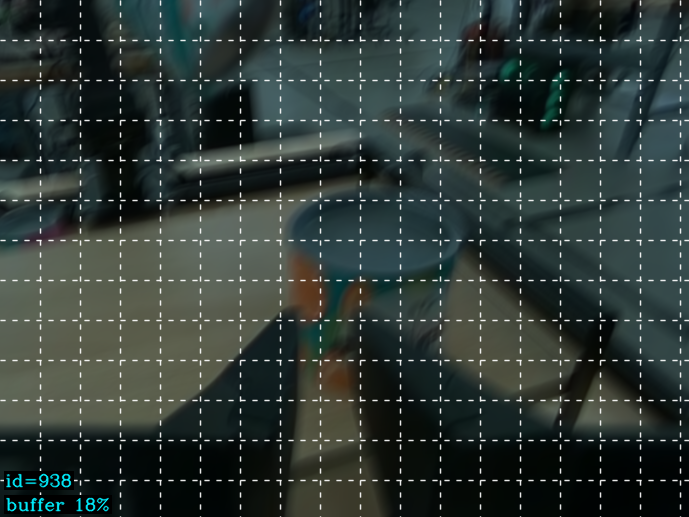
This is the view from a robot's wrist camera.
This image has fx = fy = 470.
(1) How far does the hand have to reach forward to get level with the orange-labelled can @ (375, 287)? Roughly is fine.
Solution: ~4 cm
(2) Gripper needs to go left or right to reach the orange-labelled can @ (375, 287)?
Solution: right
